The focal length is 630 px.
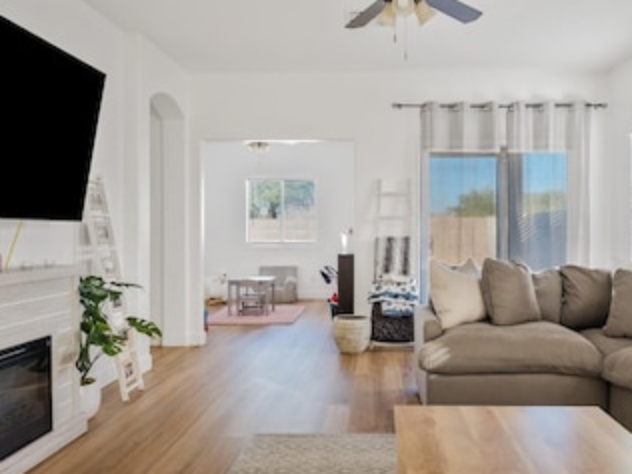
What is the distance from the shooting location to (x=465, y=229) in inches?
247

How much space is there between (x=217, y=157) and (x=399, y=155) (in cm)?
518

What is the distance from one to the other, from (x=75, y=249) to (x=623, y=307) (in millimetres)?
3582

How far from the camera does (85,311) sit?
165 inches

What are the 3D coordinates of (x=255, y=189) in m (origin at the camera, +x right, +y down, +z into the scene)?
(-1.00, -0.82, 10.83)

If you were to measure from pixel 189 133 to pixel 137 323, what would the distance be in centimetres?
249

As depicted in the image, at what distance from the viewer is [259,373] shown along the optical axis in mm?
5252

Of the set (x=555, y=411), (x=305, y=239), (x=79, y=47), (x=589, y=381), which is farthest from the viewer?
(x=305, y=239)

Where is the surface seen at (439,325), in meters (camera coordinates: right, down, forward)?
(0.80, 0.56, 4.02)

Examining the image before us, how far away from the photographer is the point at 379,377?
4983 mm

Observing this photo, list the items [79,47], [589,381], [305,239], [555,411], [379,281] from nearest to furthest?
[555,411] → [589,381] → [79,47] → [379,281] → [305,239]

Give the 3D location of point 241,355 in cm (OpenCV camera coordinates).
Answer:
(-67, 109, 597)

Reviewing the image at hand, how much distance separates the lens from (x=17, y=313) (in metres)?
3.22

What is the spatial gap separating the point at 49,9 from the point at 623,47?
4.48 meters

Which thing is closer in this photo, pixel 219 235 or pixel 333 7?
pixel 333 7

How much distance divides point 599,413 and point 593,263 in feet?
13.3

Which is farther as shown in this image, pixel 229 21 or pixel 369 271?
pixel 369 271

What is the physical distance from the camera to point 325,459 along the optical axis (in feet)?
10.7

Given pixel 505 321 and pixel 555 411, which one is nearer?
pixel 555 411

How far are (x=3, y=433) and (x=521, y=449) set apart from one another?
235 cm

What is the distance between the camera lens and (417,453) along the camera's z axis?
6.77ft

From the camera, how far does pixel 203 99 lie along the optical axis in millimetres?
6505

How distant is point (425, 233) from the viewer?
629cm
